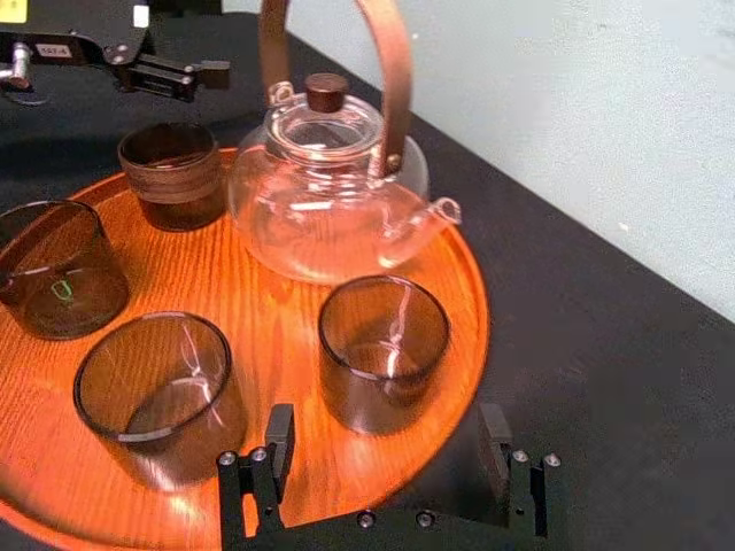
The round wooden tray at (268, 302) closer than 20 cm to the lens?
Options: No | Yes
No
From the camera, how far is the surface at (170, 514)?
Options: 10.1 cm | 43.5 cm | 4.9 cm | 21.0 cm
21.0 cm
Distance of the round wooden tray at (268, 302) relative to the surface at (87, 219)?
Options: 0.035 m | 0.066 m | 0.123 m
0.123 m
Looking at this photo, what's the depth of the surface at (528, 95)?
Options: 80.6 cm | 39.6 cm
39.6 cm
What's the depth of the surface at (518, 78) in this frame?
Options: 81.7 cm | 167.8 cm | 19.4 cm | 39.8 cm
39.8 cm
